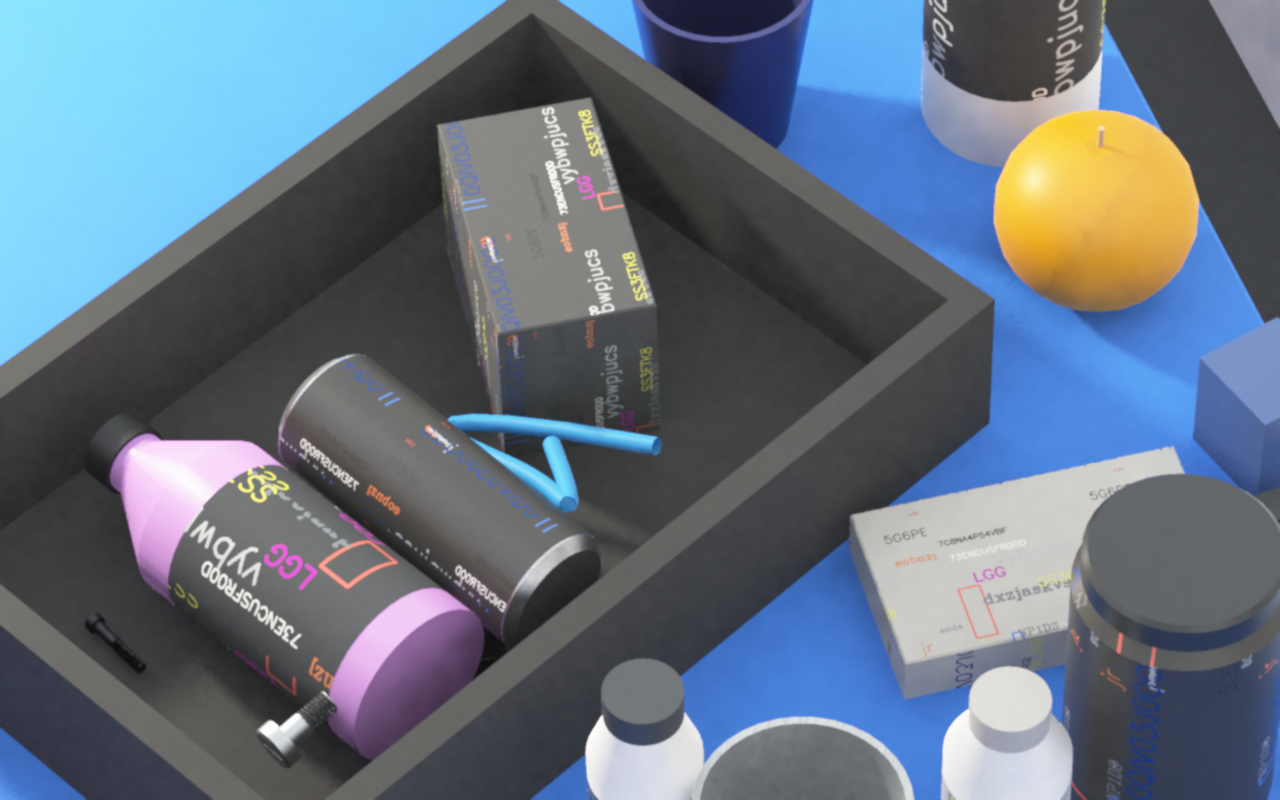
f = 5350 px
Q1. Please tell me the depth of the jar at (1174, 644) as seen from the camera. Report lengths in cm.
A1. 193

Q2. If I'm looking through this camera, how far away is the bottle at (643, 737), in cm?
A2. 193

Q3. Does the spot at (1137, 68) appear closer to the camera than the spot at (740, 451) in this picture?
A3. No

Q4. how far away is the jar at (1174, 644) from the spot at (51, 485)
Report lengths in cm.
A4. 48

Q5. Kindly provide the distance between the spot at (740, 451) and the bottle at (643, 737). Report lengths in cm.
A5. 25

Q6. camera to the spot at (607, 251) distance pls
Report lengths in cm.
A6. 213

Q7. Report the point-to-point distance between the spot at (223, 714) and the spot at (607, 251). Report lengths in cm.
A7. 24

